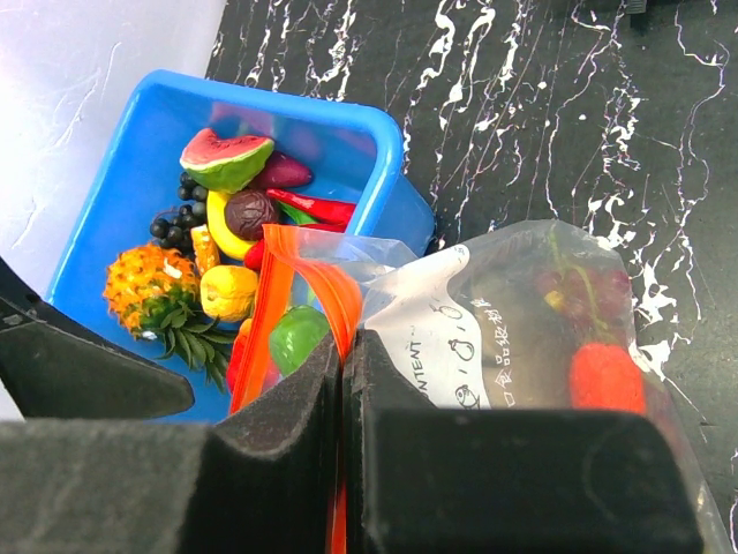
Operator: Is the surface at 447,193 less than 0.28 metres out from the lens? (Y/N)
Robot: N
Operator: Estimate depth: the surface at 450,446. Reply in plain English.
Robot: It's about 0.033 metres away.
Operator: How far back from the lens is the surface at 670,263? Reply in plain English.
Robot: Around 0.323 metres.
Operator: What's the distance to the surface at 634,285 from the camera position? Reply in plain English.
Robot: 0.332 metres from the camera.
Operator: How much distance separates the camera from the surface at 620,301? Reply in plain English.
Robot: Somewhere near 0.328 metres.
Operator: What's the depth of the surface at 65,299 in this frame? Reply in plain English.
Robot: Its depth is about 0.554 metres.
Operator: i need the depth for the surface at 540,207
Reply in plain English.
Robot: It's roughly 0.384 metres from the lens.
